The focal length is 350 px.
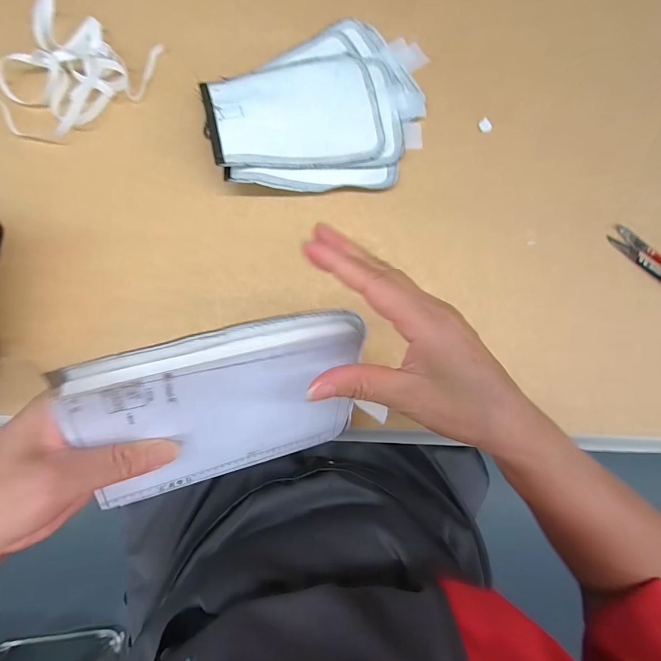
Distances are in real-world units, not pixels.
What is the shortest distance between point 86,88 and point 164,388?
38.9cm

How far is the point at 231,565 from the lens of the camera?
1.058 ft

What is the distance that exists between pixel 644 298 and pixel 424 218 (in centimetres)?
24.9

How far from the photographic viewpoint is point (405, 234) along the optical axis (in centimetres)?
37.7

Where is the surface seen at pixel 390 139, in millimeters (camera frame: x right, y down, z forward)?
(67, -212, 389)

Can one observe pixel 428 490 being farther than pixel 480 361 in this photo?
Yes

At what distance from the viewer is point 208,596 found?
0.296 meters

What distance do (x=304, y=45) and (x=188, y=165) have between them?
196mm

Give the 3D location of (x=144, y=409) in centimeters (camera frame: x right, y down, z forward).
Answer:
(-10.8, 4.6, 20.3)

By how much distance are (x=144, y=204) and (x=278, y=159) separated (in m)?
0.158

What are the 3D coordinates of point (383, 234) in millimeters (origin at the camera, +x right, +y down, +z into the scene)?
(57, -104, 377)

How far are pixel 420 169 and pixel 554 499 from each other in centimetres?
33.4

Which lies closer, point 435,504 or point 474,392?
point 474,392

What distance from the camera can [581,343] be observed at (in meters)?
0.360

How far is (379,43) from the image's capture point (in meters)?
0.405

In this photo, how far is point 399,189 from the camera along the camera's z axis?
38.4 cm

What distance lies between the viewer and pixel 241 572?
308 millimetres

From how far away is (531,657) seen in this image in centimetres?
20.0

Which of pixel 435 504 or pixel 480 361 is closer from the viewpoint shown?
pixel 480 361

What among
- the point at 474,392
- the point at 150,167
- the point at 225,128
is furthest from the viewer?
the point at 150,167

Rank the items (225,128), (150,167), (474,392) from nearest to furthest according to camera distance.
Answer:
(474,392) → (225,128) → (150,167)

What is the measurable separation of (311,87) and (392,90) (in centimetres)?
9.2

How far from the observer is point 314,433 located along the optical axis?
11.34 inches
